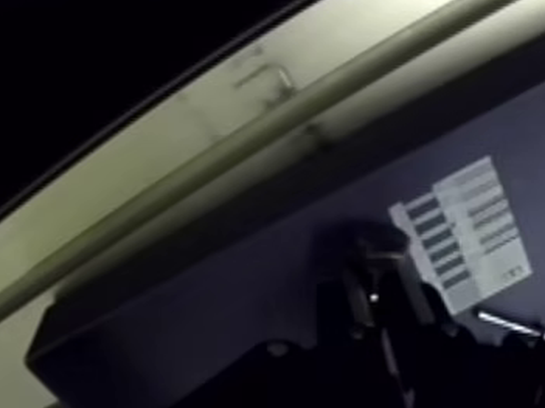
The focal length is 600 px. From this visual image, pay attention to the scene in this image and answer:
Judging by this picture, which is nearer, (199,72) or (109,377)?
(199,72)

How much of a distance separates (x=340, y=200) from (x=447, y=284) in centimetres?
5.0

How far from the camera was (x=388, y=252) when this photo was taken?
17.6 cm

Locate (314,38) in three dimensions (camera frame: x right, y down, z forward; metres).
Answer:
(0.012, -0.046, 0.162)

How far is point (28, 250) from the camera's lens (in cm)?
18.6

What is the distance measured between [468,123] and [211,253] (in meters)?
0.07

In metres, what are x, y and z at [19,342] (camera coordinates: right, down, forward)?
(-0.094, 0.050, 0.202)

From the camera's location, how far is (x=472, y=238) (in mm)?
185

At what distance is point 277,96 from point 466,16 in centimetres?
6.2

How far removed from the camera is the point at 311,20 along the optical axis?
160 mm

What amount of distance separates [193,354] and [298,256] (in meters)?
0.05

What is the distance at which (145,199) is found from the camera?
185mm

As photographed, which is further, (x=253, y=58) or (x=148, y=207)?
(x=148, y=207)

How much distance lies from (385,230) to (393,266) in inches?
0.52

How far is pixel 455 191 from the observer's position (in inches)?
6.97

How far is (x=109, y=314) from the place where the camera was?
0.16 meters

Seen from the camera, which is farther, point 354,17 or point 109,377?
point 109,377

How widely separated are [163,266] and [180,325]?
0.03 meters

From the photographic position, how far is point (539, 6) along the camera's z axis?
0.16 m

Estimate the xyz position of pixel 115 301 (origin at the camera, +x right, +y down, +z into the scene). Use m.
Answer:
(-0.044, 0.027, 0.163)

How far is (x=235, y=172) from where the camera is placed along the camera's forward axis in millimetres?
179
